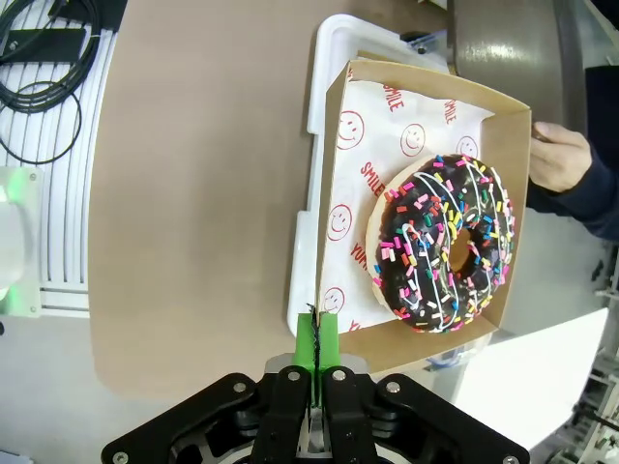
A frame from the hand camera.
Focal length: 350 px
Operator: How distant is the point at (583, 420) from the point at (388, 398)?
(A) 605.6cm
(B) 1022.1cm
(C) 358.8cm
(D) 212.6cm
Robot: A
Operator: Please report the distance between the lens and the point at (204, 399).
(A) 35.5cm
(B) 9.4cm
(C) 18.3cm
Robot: B
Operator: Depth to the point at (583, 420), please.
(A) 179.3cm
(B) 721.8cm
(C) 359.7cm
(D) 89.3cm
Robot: C
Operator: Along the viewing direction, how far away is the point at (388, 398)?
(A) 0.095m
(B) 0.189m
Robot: A
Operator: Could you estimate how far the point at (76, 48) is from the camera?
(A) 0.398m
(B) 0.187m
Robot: A
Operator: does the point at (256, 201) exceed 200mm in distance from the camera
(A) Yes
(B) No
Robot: A
